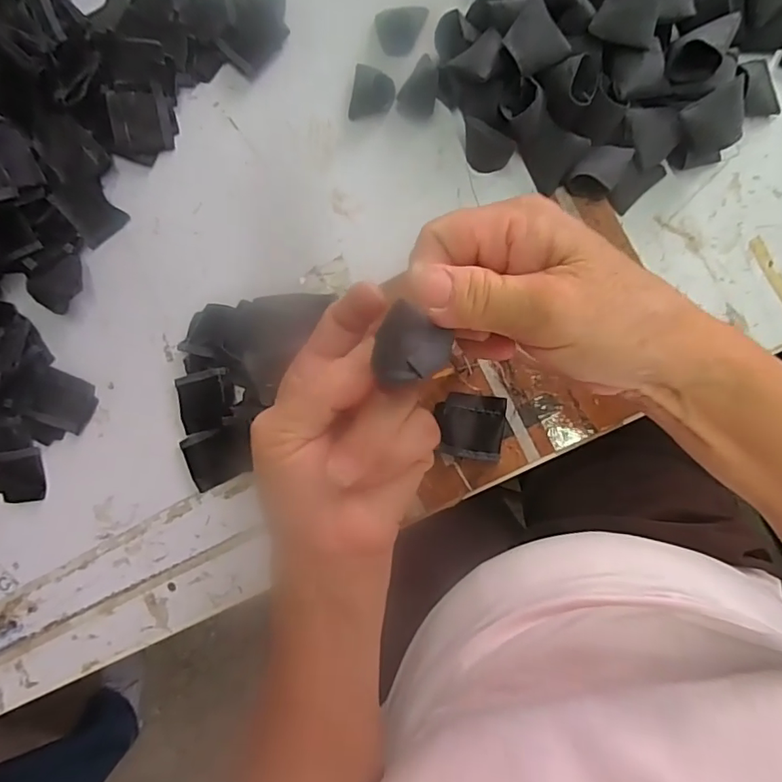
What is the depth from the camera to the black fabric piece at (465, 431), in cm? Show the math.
Edge pixels: (433, 415), (505, 415)
Actual size parallel to the image plane: about 5.5 cm
Size in the image = 505 - 433 = 72 px
Focal length: about 510 px
Distance from the camera = focal length * actual size / size in the image = 510 * 5.5 / 72 = 39.0 cm
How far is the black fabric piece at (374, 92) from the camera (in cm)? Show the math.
Edge pixels: (358, 63), (358, 120)
Actual size parallel to the image plane: about 4.7 cm
Size in the image = 120 - 63 = 57 px
Distance from the camera = focal length * actual size / size in the image = 510 * 4.7 / 57 = 42.1 cm
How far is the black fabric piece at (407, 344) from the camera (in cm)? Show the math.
Edge pixels: (402, 299), (402, 386)
Actual size parallel to the image plane: about 3.1 cm
Size in the image = 386 - 299 = 87 px
Distance from the camera = focal length * actual size / size in the image = 510 * 3.1 / 87 = 18.2 cm
